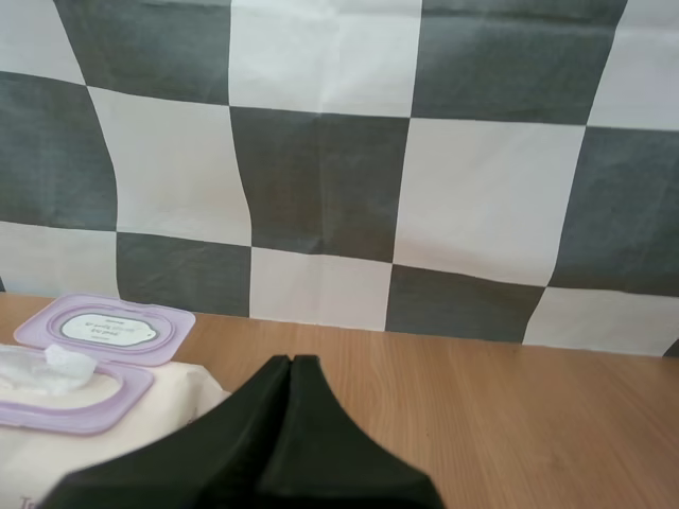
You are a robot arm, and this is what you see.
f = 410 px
Give me the range from the camera to the spot at x=227, y=171. Answer in inches. Answer in JSON. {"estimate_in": 16.1}
Of the spot at x=331, y=101 and the spot at x=233, y=337, which one is farther from the camera? Answer in JSON. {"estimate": "spot at x=233, y=337"}
Work out how far the spot at x=309, y=157 is from the camera's viewpoint. Answer in inches. Answer in JSON. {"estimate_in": 15.1}
